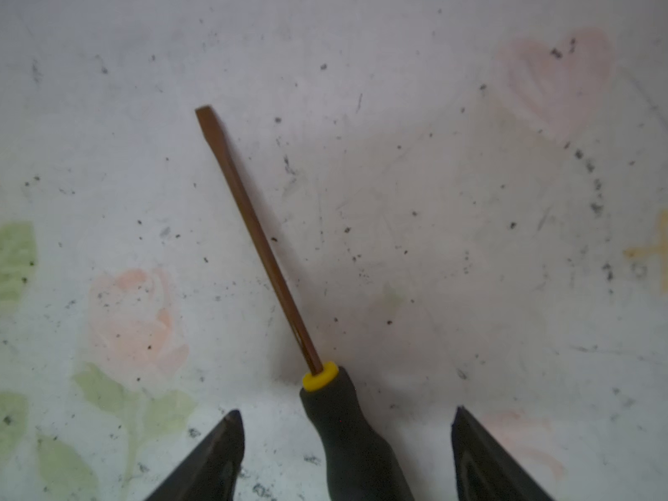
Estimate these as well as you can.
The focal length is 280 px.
**Question:** Work out how far the spot at x=600, y=464 is from the camera's viewpoint. In mm, please.
**Answer:** 99 mm

**Question:** Give an estimate of the distance between the spot at x=600, y=464 and the spot at x=288, y=237. In mm, please.
**Answer:** 144 mm

**Question:** Report the depth value at the spot at x=593, y=173. In mm, please.
**Answer:** 90 mm

